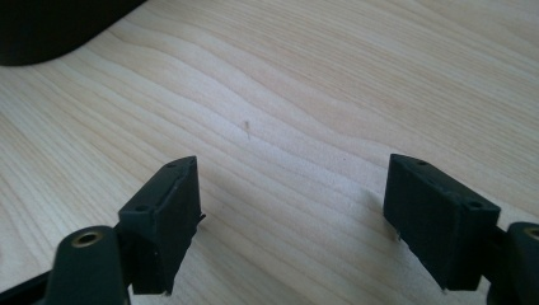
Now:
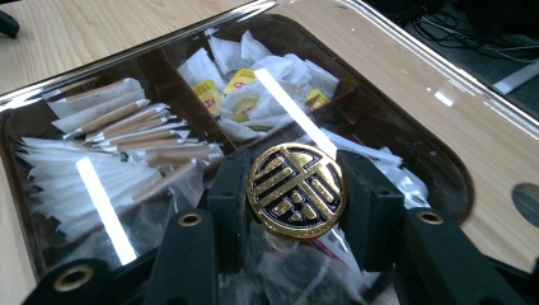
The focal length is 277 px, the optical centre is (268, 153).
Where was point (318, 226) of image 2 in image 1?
moved
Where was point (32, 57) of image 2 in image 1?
out of view
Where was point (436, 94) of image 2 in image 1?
out of view
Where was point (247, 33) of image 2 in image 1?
out of view
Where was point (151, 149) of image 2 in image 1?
out of view
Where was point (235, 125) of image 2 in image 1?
out of view
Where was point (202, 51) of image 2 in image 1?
out of view
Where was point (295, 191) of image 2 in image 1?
out of view
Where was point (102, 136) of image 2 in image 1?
out of view
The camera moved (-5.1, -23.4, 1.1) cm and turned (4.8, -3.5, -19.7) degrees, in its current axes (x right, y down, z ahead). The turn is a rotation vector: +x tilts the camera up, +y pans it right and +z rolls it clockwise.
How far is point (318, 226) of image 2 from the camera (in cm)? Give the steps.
Same point in image 1: it moved, so can't triangulate
Depth ≈ 8.4 cm
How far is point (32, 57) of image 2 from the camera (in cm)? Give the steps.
Same point in image 1: out of view, so can't triangulate
Depth ≈ 30.3 cm
